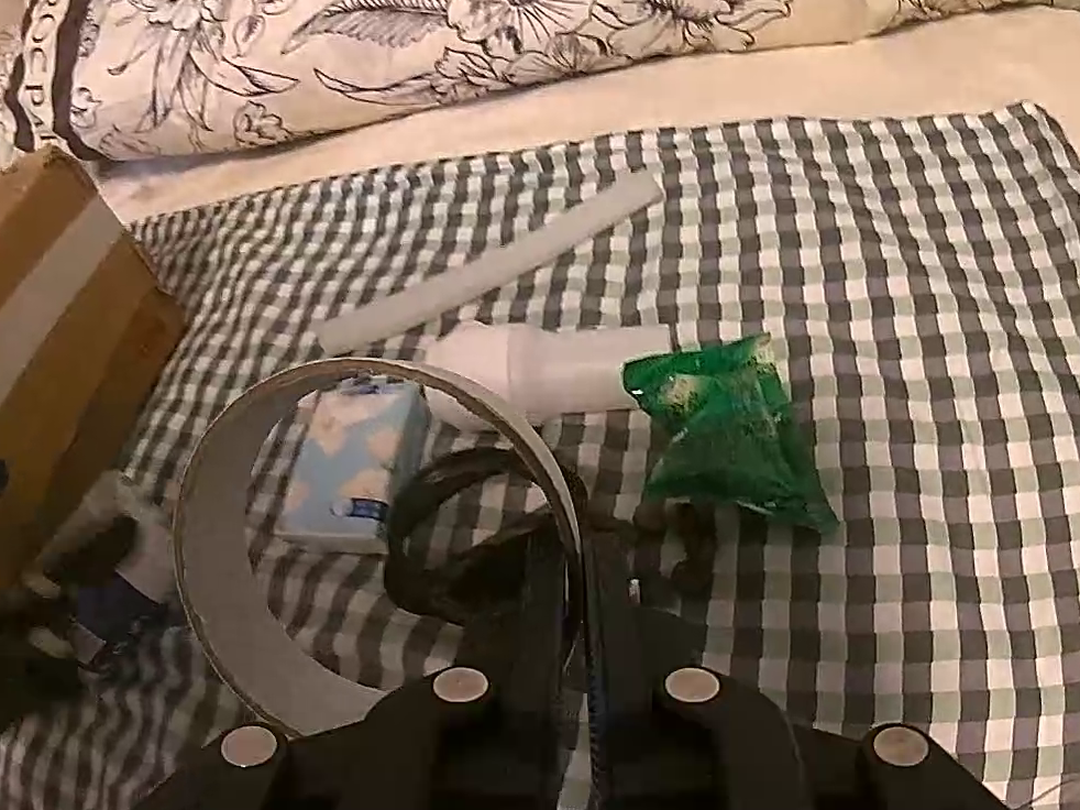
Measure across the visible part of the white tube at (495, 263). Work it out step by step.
Real span: about 19.6 cm
Edges: (322, 348), (659, 184)
Span in the image = sqrt((659 - 322)^2 + (348 - 184)^2) = 375 px
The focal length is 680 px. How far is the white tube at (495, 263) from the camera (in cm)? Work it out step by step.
Distance from the camera = focal length * real span / span in the image = 680 * 19.6 / 375 = 35.5 cm
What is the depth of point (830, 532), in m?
0.218
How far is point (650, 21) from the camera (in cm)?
41.5
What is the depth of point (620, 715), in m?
0.072
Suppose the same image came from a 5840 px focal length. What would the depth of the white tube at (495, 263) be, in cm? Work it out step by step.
Distance from the camera = focal length * real span / span in the image = 5840 * 19.6 / 375 = 305.2 cm
